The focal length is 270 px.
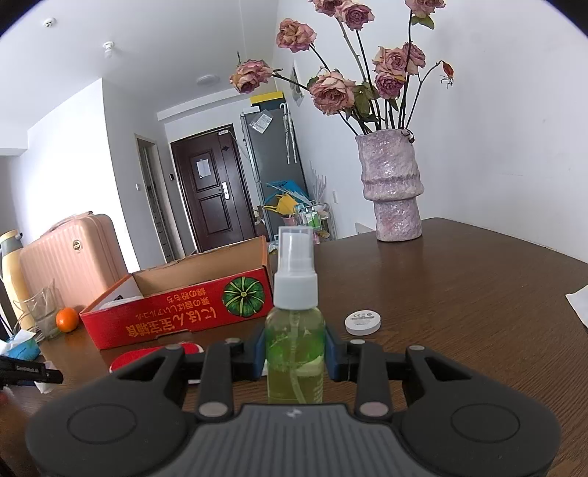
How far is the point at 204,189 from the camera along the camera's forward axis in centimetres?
451.8

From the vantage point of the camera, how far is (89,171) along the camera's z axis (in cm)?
219.1

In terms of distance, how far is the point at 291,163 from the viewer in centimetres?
295.1

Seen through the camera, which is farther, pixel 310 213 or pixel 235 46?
pixel 235 46

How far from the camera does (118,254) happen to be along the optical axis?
23.86 inches

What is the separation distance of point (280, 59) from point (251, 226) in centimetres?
300.6

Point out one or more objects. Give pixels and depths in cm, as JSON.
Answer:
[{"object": "green spray bottle", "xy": [295, 330], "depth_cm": 11.3}, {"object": "white round disc", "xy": [363, 322], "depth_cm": 29.3}]

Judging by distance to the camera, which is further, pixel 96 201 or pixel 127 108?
pixel 127 108

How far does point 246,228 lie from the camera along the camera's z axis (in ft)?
15.832

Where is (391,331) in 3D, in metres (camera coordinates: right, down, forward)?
(0.103, 0.072, 0.275)

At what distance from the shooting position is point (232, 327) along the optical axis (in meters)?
0.364

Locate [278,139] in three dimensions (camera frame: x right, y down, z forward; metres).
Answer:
(-0.192, -1.412, 2.843)

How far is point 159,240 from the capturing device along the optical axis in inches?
130.56

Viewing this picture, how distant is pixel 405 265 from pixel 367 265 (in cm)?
7.1

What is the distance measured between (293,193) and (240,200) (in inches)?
96.34

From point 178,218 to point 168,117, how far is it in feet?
6.029

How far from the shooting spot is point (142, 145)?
321.3 centimetres

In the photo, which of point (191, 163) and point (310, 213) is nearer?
point (310, 213)
